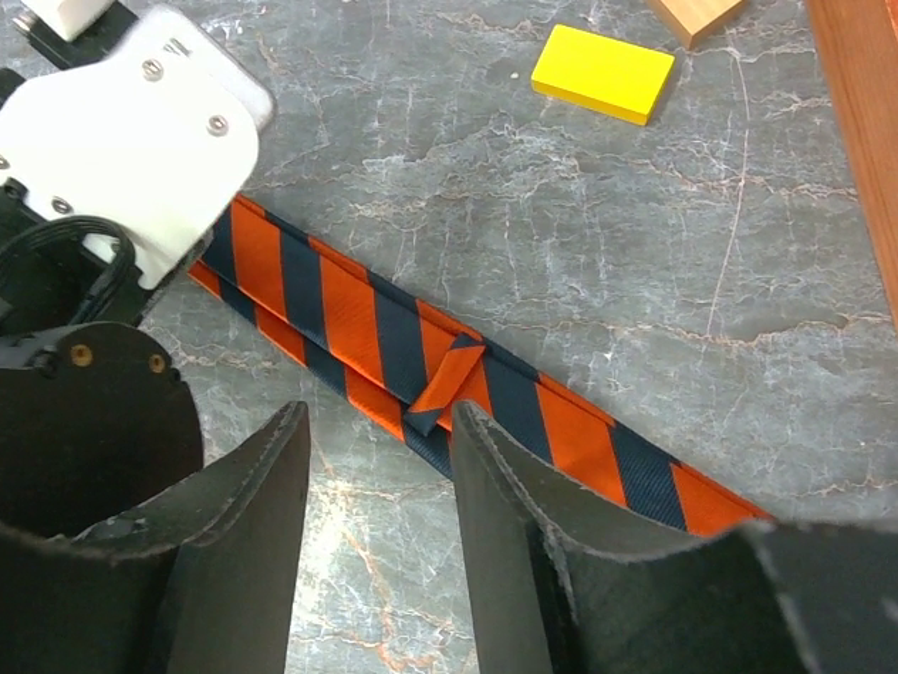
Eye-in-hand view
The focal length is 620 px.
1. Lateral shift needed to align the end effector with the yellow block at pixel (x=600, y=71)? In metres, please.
right 0.087 m
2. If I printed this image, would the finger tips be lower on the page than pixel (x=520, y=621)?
no
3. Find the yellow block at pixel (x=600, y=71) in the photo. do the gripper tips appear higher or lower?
lower
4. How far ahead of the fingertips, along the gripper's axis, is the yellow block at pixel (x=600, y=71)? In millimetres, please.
158 mm
